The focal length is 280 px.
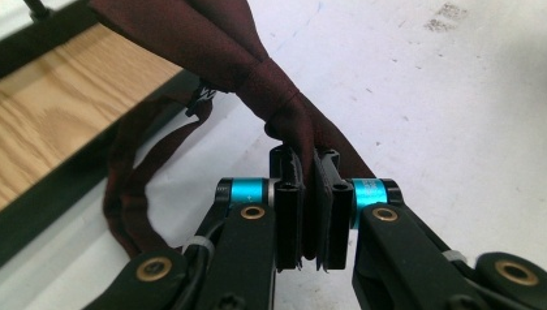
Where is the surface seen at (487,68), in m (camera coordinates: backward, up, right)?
(-0.229, 0.071, 0.175)

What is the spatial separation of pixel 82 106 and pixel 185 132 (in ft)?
0.21

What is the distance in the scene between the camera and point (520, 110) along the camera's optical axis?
0.21 metres

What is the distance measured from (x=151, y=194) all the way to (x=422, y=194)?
0.16 meters

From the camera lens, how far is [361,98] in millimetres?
203

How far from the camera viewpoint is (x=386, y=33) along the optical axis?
23.8 cm

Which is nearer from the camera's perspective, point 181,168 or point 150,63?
point 181,168

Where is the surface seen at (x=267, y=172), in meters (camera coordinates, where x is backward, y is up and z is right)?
(-0.169, -0.011, -0.003)

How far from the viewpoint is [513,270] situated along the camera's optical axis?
54 millimetres

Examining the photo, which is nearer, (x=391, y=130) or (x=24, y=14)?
(x=391, y=130)

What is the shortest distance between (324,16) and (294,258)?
22.2 centimetres

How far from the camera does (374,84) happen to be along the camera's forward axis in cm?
21.1

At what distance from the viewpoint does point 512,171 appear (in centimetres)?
18.5

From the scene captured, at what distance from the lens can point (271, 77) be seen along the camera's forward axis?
0.271ft

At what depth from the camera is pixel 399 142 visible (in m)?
0.19

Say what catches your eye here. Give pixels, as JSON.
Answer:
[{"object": "bow tie", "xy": [284, 116]}]

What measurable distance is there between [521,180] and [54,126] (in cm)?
29.1

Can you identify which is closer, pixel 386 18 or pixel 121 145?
pixel 121 145
